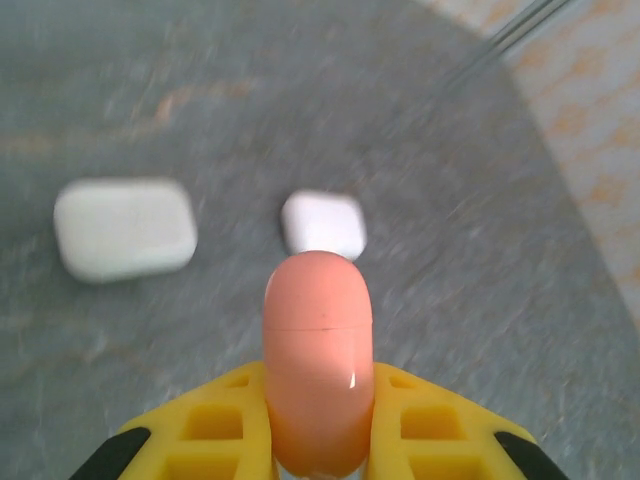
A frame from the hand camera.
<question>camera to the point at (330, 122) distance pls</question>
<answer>Around 12.9 in.</answer>
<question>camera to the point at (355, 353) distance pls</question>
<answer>Around 2.7 in.</answer>
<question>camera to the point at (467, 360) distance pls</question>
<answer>Around 12.4 in.</answer>
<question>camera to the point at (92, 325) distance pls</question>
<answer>Around 6.7 in.</answer>
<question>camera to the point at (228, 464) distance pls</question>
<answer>Around 2.2 in.</answer>
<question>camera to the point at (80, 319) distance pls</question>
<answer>Around 6.7 in.</answer>
